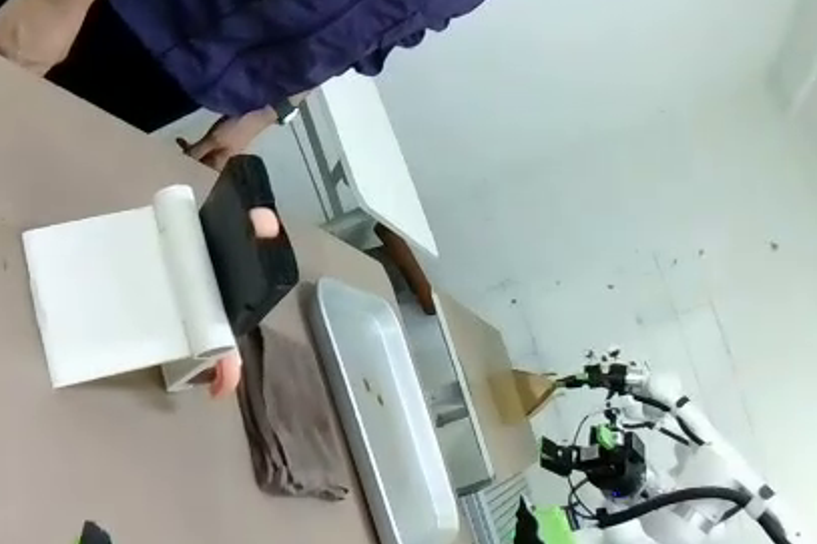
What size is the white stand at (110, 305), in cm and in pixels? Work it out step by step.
Real span ≈ 11.3 cm
Endpoints: (38, 326), (214, 277)
Span in pixels = √((214 − 38)² + (326 − 277)²) = 183 px
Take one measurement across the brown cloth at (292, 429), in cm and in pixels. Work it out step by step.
Real span ≈ 16.2 cm
Endpoints: (271, 329), (307, 494)
Span in pixels = √((307 − 271)² + (494 − 329)²) = 169 px
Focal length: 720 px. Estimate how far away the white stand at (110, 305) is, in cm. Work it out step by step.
Depth = focal length × real span / span in pixels = 720 × 11.3 / 183 = 44.5 cm
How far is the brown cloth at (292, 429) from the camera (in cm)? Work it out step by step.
Depth = focal length × real span / span in pixels = 720 × 16.2 / 169 = 69.0 cm
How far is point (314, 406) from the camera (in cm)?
73.7
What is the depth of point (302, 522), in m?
0.640
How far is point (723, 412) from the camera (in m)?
3.561
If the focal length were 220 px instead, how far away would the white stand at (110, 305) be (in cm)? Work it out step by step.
Depth = focal length × real span / span in pixels = 220 × 11.3 / 183 = 13.6 cm
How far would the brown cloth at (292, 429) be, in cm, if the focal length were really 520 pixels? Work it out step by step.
Depth = focal length × real span / span in pixels = 520 × 16.2 / 169 = 49.8 cm
